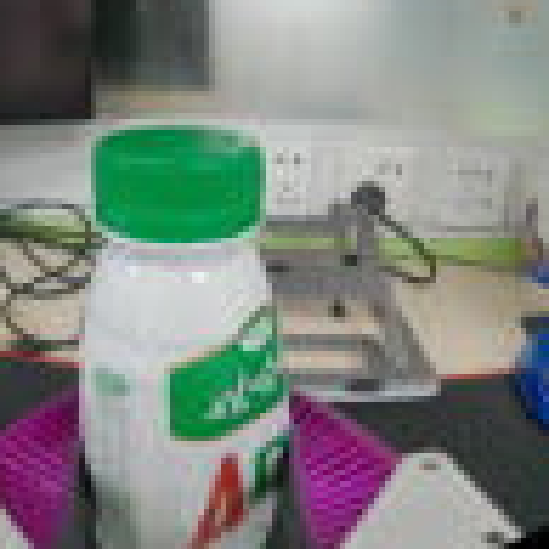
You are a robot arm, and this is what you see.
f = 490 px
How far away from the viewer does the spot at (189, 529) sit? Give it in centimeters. 10.9
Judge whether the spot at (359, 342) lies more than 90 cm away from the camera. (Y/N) N
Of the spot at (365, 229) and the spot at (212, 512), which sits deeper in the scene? spot at (365, 229)
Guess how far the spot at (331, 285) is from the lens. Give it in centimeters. 40.0
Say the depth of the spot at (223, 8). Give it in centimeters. 45.8
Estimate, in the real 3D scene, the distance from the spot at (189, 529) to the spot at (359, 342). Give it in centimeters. 29.8
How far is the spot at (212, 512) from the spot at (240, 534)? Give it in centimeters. 1.7
